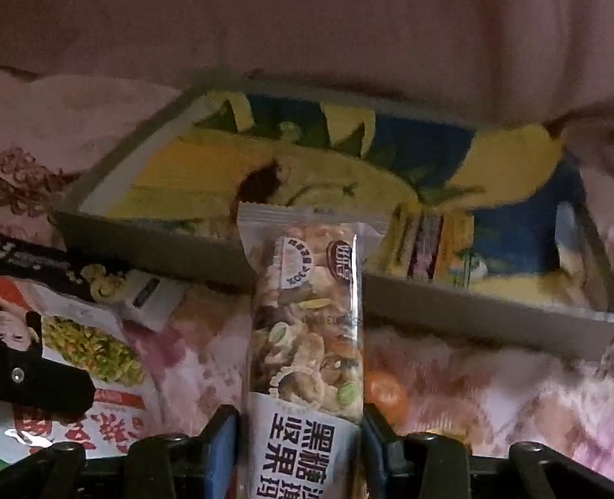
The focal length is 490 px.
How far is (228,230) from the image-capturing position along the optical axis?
1.052 feet

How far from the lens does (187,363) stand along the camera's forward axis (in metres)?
0.25

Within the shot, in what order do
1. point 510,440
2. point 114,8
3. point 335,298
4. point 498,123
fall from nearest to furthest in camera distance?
point 335,298
point 510,440
point 498,123
point 114,8

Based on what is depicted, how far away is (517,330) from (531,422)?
52mm

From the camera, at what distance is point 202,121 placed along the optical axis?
1.526 ft

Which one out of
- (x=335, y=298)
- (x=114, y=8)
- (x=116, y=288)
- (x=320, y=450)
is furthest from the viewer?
(x=114, y=8)

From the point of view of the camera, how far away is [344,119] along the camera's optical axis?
461 millimetres

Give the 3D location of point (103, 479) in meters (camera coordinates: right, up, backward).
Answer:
(-0.039, -0.042, -0.079)

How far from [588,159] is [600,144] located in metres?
0.03

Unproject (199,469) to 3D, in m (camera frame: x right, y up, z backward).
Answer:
(-0.021, -0.043, -0.088)

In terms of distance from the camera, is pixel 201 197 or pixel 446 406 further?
pixel 201 197

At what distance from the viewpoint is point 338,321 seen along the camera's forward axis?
148mm

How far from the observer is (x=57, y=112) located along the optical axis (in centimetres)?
44.9

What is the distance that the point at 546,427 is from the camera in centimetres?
21.6

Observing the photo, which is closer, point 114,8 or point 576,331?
point 576,331

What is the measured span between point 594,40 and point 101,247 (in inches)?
19.43

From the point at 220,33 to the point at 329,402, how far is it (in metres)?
0.58

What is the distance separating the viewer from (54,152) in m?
0.37

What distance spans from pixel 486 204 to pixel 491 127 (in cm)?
10.3

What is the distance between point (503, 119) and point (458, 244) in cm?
26.3

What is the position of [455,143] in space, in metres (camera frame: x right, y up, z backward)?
(0.139, 0.102, -0.440)

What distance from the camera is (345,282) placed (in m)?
0.16

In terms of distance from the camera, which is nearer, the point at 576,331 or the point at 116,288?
the point at 576,331
